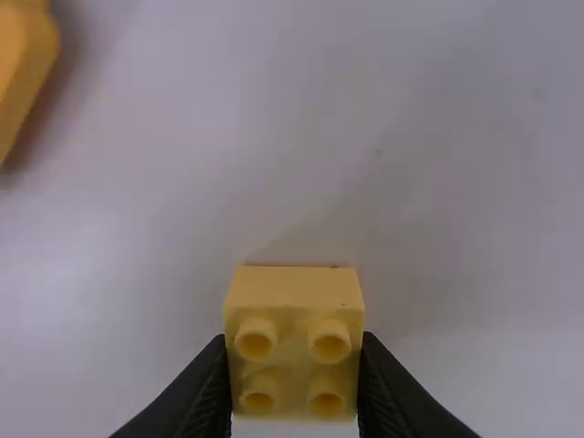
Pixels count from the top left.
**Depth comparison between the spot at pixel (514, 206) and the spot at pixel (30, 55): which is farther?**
spot at pixel (514, 206)

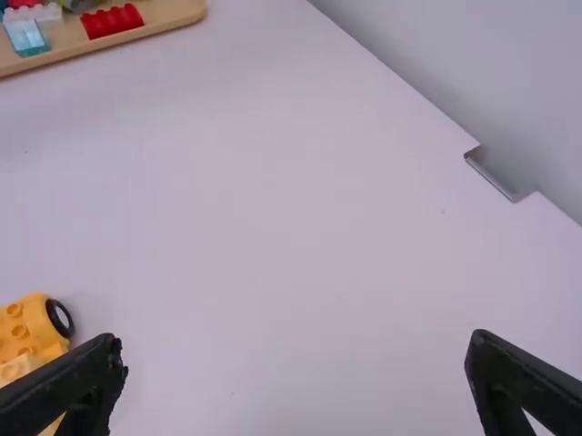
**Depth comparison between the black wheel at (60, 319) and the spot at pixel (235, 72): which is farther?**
spot at pixel (235, 72)

